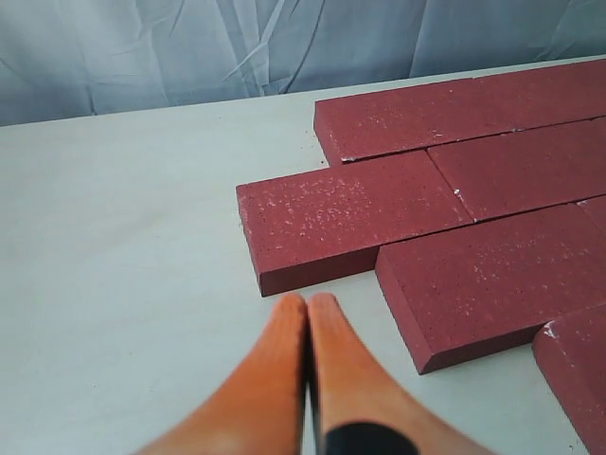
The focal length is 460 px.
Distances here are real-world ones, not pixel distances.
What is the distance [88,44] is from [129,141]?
0.144 m

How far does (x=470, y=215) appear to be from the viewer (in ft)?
1.681

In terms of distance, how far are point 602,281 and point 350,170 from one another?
27.9 cm

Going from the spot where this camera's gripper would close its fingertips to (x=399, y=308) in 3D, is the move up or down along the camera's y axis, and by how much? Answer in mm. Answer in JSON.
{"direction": "down", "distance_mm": 70}

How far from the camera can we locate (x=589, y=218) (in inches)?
20.32

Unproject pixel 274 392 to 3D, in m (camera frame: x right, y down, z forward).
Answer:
(-0.004, 0.029, 0.074)

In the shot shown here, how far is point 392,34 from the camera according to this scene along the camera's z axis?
737 mm

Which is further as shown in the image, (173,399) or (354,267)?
(354,267)

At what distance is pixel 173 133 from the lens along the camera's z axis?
65.2 cm

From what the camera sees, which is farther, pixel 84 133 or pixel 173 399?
pixel 84 133

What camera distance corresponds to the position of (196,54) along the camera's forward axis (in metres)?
0.686

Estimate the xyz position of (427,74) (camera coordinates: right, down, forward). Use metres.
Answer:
(0.219, -0.229, 0.812)

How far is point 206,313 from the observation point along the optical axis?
1.580 ft

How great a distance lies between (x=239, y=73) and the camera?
72.6 centimetres

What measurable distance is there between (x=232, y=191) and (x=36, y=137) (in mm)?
285

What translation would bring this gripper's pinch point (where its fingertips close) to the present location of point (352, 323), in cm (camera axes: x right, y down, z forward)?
(5.1, 8.8, 36.0)

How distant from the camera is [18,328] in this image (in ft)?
1.521

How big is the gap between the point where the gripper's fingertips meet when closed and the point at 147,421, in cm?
36.1

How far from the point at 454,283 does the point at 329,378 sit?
0.409 metres

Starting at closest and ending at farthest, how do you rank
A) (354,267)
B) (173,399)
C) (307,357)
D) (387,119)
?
1. (307,357)
2. (173,399)
3. (354,267)
4. (387,119)

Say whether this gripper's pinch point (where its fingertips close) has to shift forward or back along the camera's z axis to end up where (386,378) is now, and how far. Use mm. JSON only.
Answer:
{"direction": "back", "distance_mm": 41}

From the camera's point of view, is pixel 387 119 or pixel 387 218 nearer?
pixel 387 218

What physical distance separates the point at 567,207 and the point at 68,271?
0.552 meters

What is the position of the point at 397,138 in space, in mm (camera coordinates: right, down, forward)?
(121, -85, 588)

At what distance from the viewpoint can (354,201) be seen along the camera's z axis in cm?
52.0

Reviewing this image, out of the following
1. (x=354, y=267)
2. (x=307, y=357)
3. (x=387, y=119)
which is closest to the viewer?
(x=307, y=357)

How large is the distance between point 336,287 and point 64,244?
308 millimetres
